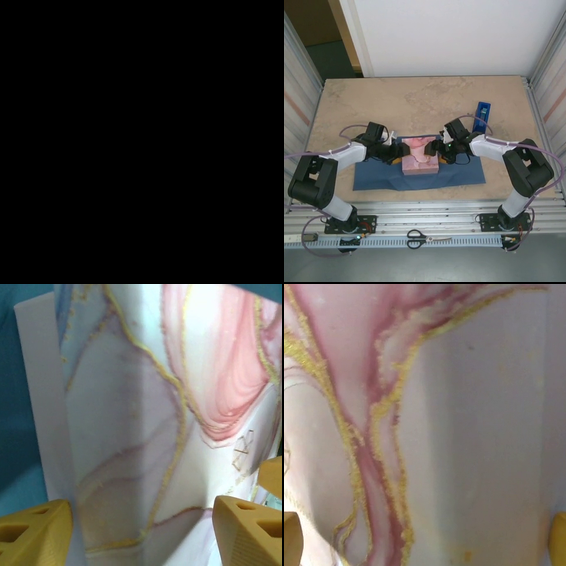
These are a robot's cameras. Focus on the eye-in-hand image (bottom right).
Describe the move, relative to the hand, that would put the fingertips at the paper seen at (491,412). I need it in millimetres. right by 11 millimeters / up by 47 millimeters / back by 18 millimeters
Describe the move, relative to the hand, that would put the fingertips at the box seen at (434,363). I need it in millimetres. right by 1 millimeter / up by 56 millimeters / back by 20 millimeters
